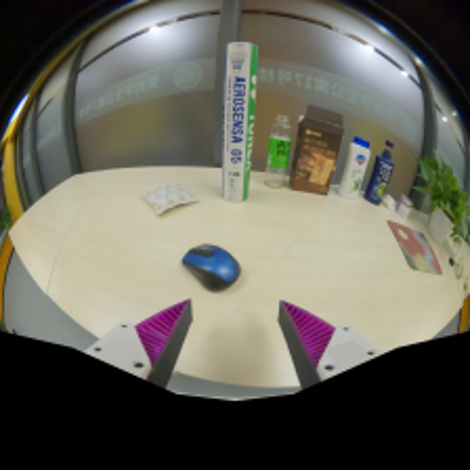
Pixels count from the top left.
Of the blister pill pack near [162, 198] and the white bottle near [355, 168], the blister pill pack is less tall.
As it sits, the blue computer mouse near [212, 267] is 3.7 cm tall.
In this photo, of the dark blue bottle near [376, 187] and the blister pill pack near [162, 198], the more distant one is the dark blue bottle.
